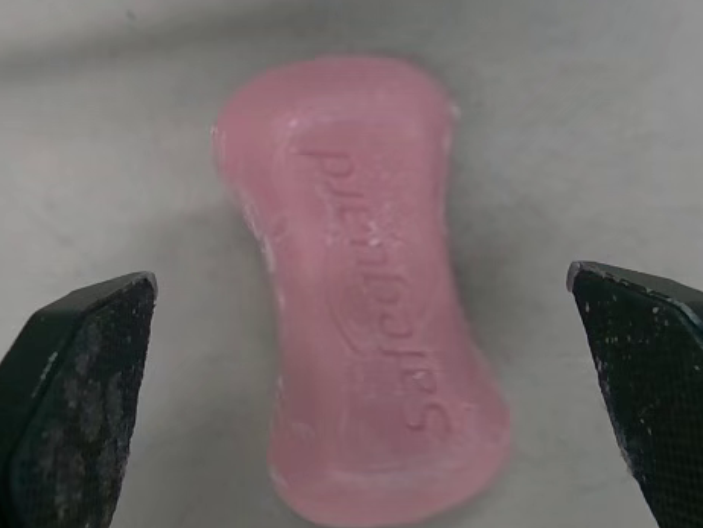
Depth to the soap located at column 361, row 305, please. No need to be exact. Use a full sentence.
In camera coordinates, the soap located at column 361, row 305 has a depth of 4 inches.

What's farther from the viewpoint: the point at column 57, row 384 or the point at column 417, row 394? Use a full sentence.
Comparing the point at column 57, row 384 with the point at column 417, row 394, the object at greater depth is the point at column 417, row 394.

The point at column 262, row 50 is how far from the camera? No need to be exact. Use a full sentence.
The distance from the camera to the point at column 262, row 50 is 5 inches.

